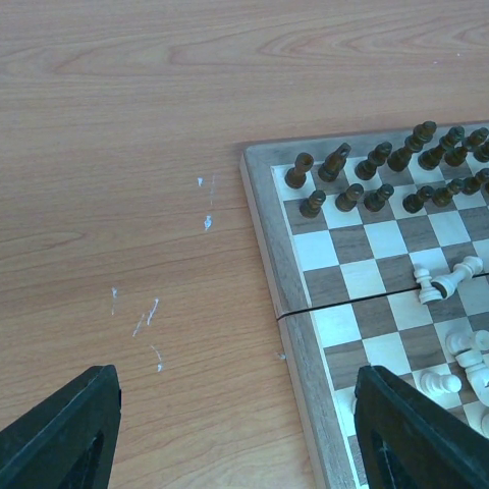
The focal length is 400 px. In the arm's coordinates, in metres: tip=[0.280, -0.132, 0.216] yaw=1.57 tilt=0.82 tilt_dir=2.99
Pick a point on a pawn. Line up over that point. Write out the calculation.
Pawn: at (311, 206)
Where the gripper would land: (193, 399)
Error right in the image ≈ 0.082 m
Error up in the image ≈ 0.139 m
Image right, in the arm's axes = (cos(yaw), sin(yaw)) = (cos(1.57), sin(1.57)) = (0.001, 1.000)
Image up, in the arm's axes = (-sin(yaw), cos(yaw)) = (-1.000, 0.001)
Move = error right × image right + error up × image up = 0.082 × (0.001, 1.000) + 0.139 × (-1.000, 0.001) = (-0.139, 0.082) m
Goal = tip + move = (0.280, -0.132) + (-0.139, 0.082) = (0.141, -0.050) m
Length of the move = √((-0.139)² + 0.082²) = 0.161 m
Lined up before the move (within 0.02 m)? 0.161 ≥ 0.02, so no
